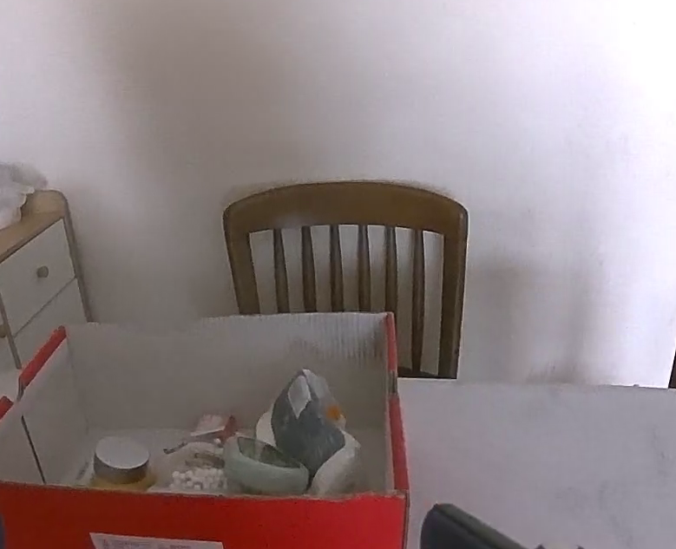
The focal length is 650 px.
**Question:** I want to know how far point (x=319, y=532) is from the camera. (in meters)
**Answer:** 0.312 meters

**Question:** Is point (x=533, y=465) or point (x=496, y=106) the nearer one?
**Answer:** Point (x=533, y=465)

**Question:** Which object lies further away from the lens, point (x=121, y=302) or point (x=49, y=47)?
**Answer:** Point (x=121, y=302)

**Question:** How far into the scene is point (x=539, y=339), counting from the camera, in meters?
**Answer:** 1.292 meters

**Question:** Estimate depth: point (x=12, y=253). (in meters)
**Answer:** 1.015 meters

